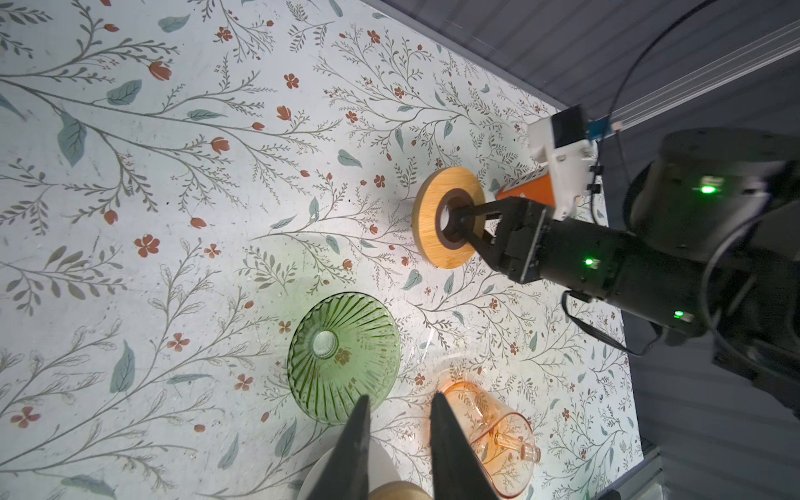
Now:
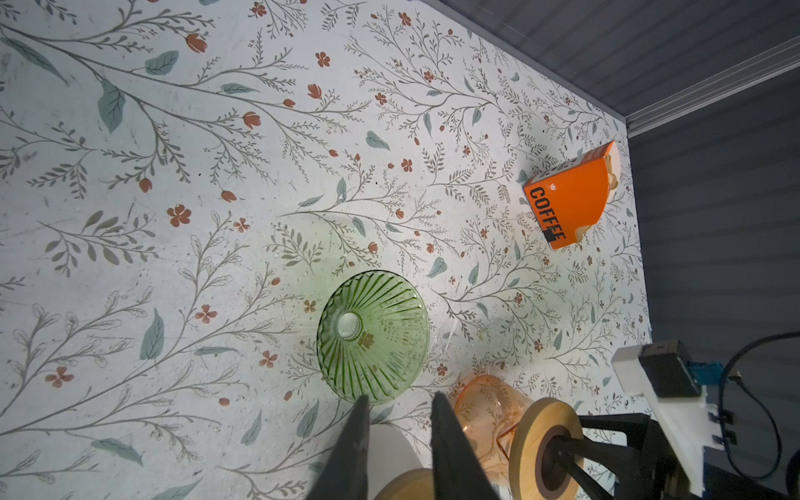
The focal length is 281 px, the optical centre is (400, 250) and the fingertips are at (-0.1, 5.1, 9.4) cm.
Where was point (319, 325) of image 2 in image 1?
[290, 347]
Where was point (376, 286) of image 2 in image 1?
[348, 305]
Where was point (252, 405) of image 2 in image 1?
[228, 429]
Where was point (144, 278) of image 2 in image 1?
[112, 310]
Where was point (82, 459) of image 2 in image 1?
[52, 497]
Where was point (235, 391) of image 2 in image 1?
[210, 417]
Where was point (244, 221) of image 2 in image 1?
[215, 247]
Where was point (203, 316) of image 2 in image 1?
[176, 344]
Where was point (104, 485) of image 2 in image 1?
out of view
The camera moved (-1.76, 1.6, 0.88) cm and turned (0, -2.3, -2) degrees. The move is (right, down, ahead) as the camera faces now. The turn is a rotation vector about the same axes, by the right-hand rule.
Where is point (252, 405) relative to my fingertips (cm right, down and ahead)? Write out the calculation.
Match in image 1: (228, 429)
Lens distortion: small
Corrected for the turn = (228, 429) rotated by (0, 2.3, 2) degrees = (237, 419)
Disparity in x = 237 - 252 = -15 px
Pixels from centre = 237 - 400 = -163 px
Depth = (focal length · move right - pixels from centre · move ahead) / disparity = (281 · (-1.76) - (-163) · 0.88) / (-15) = (-494.56 - (-143.44)) / (-15) = -351.12 / (-15) = 23.4 cm
Right of the camera ≈ -12.3 cm
Down from the camera ≈ 12.0 cm
From the fingertips = (right, down, depth) - fingertips = (-12.3, 12.0, 23.4) - (-0.1, 5.1, 9.4) = (-12.2, 6.9, 14.0) cm
If I closed now, would that point be between the fingertips? no
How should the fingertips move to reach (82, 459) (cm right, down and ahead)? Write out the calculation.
Match in image 1: (52, 497)
Lens distortion: small, but non-square pixels can throw off triangulation
Estimated depth ≈ 19.0 cm
Right of the camera ≈ -21.6 cm
Down from the camera ≈ 13.2 cm
From the fingertips = (right, down, depth) - fingertips = (-21.6, 13.2, 19.0) - (-0.1, 5.1, 9.4) = (-21.5, 8.1, 9.6) cm
If I closed now, would that point be between the fingertips? no
